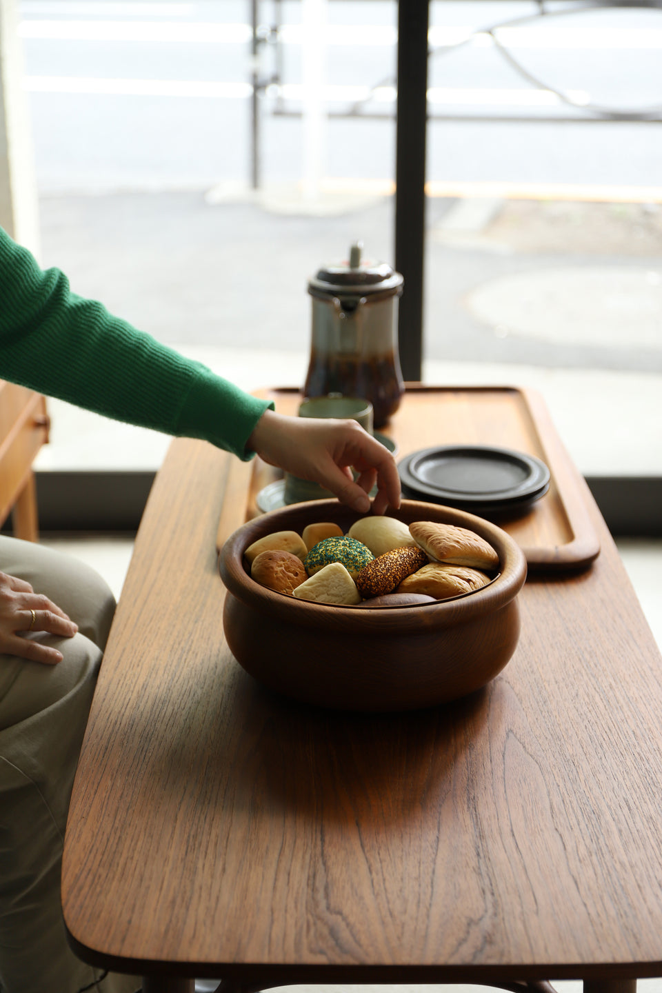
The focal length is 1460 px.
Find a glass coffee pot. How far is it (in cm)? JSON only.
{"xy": [355, 333], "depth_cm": 168.8}
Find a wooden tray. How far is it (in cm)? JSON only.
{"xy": [474, 425], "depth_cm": 177.8}
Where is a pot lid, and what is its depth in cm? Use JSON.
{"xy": [355, 277], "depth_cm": 169.5}
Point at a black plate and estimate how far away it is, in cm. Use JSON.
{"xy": [476, 476], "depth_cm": 157.4}
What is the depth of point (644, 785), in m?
1.16
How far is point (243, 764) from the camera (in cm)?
116.9
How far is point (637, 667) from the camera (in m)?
1.28
